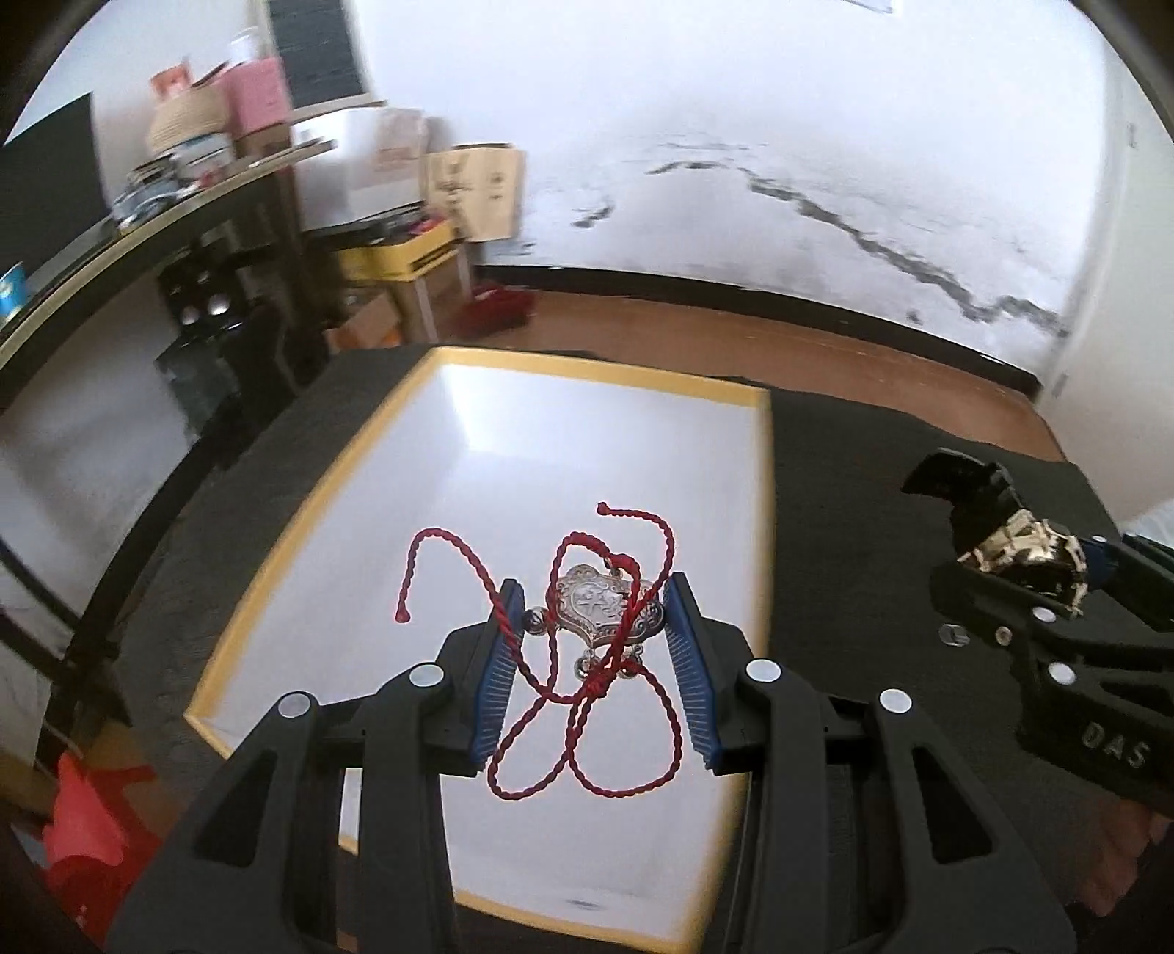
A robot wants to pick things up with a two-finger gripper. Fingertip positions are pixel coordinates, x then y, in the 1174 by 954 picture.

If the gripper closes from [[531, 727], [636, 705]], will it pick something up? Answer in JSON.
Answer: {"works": false, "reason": "misses"}

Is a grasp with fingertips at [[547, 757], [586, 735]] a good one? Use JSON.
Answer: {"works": false, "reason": "misses"}

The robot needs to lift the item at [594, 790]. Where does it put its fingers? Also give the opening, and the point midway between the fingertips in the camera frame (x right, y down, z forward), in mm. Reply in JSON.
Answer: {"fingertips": [[560, 798], [671, 779]], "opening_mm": 64, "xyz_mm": [16, 178, 209]}

